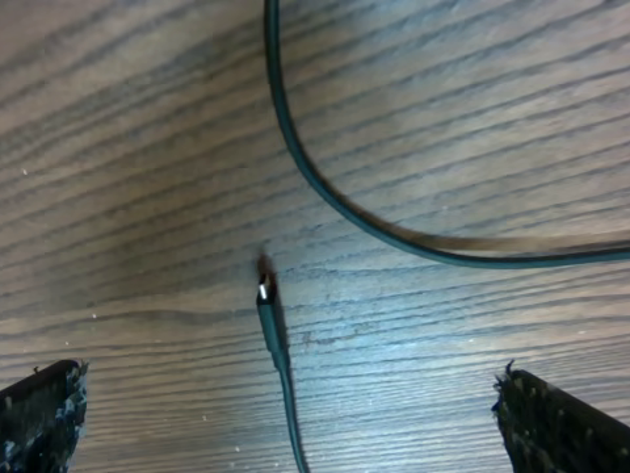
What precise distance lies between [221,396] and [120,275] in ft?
0.22

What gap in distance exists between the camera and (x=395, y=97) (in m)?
0.13

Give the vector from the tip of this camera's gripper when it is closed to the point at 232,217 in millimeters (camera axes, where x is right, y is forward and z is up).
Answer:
(-24, 51, 40)

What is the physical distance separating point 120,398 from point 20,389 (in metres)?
0.12

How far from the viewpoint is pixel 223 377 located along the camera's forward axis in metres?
0.17

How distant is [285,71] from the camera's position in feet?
0.42

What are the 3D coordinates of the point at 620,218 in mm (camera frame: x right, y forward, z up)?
(102, 146, 6)

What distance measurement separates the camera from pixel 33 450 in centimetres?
7.8

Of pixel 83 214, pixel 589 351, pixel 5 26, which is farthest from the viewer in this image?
pixel 589 351

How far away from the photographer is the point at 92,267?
0.15 metres

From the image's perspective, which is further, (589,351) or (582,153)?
(589,351)

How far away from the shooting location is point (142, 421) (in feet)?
0.61

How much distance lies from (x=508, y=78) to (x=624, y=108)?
37 mm

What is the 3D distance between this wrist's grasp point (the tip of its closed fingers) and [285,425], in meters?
0.10

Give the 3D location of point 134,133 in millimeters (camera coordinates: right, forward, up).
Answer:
(-58, 135, 33)

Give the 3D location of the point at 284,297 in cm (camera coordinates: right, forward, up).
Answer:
(-1.2, 15.9, -2.3)

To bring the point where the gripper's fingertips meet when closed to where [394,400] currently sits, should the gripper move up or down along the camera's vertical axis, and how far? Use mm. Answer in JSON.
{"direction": "down", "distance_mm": 34}

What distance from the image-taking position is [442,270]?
0.15 m

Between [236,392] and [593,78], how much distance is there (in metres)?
0.17

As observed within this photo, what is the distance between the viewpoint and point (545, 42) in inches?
4.88

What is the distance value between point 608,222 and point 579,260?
0.051 feet

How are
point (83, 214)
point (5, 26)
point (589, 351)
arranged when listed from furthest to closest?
point (589, 351) → point (83, 214) → point (5, 26)

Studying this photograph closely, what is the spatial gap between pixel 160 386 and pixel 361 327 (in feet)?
0.29

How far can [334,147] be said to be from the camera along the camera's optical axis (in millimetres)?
137

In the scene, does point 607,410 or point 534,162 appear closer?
point 534,162

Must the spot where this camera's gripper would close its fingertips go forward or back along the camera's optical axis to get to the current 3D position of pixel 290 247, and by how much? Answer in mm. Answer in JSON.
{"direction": "forward", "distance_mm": 56}

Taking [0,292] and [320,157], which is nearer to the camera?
[320,157]
